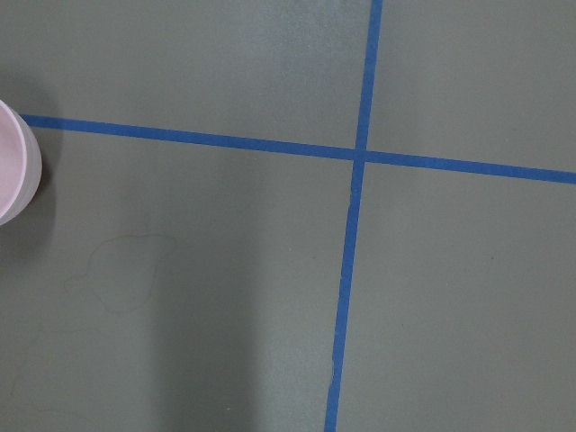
Question: What's the z-distance of pixel column 189, row 38 from the camera (cm)? Leave out the unit.
Answer: 37.6

Question: Is pixel column 120, row 78 in excess of 70 cm from the lens?
Answer: No.

Question: Estimate the distance from the camera to pixel column 465, row 75. [cm] Leave out the unit.
Answer: 37.2

